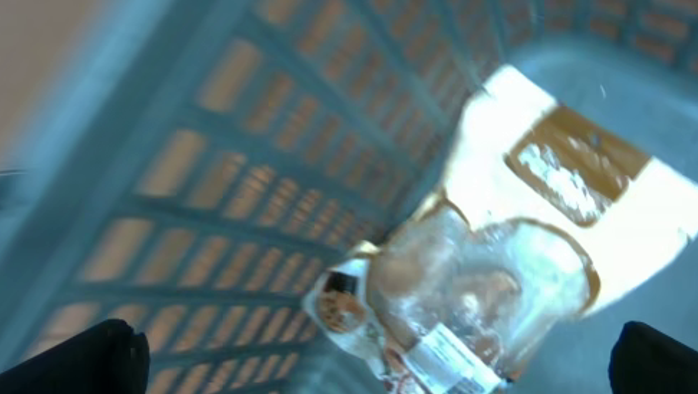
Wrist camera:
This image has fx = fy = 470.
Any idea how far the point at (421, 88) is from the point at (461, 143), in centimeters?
7.4 centimeters
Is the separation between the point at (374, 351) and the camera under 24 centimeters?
No
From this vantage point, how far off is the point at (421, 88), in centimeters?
26.1 centimeters
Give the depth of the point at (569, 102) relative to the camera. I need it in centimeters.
31.7 centimeters
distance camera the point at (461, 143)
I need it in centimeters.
32.1 centimeters
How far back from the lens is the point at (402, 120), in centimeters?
26.6 centimeters
